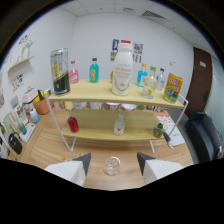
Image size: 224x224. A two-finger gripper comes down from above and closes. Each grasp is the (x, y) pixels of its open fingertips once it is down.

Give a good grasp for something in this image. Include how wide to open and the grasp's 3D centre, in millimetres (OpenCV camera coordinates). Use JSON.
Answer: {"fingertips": [[103, 163], [121, 168]], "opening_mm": 85, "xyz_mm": [1, 241, 339]}

